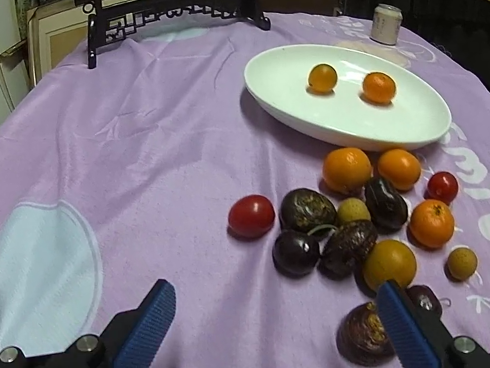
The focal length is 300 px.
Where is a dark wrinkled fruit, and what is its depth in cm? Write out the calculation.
Location: (386, 205)
Edge pixels: (375, 177), (396, 230)
Span in pixels = √((396 − 375)² + (230 − 177)²) = 57 px
Physical span ≈ 4.3 cm
Depth = focal length × physical span / span in pixels = 300 × 4.3 / 57 = 22.6 cm
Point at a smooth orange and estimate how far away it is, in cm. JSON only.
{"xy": [432, 223], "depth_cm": 20.6}
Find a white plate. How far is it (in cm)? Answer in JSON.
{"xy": [416, 120], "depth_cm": 34.0}
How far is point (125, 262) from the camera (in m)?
0.187
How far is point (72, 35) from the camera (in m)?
0.989
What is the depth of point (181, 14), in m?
0.535
